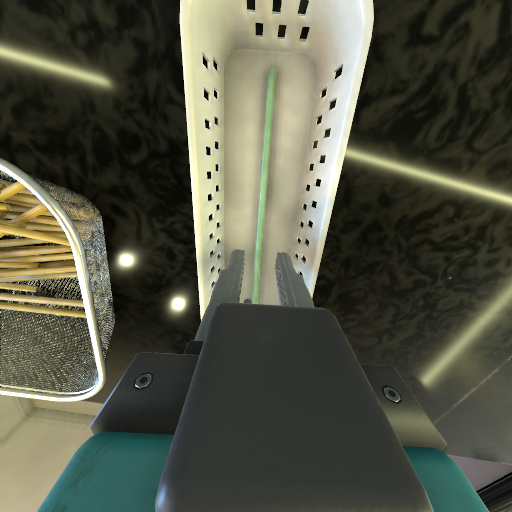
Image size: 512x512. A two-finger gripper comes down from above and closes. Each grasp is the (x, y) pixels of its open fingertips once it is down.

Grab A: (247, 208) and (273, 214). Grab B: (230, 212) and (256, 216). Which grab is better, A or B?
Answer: A

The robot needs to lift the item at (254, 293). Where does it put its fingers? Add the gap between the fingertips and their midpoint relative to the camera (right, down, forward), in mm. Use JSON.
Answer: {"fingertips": [[245, 210], [276, 212]], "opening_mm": 31, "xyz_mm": [5, -46, 195]}

